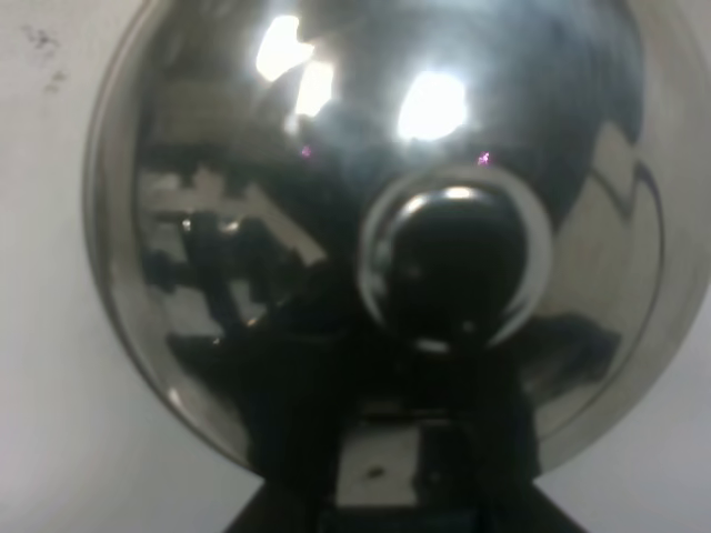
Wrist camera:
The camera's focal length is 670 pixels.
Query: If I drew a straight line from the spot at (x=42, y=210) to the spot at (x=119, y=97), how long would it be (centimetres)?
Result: 3.0 centimetres
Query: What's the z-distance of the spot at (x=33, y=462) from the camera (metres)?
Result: 0.155 metres
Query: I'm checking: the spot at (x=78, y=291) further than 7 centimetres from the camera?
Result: Yes
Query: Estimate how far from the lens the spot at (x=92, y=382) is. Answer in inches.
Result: 6.3 inches
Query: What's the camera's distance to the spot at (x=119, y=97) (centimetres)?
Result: 14.9 centimetres
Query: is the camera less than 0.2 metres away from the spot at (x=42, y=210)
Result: Yes
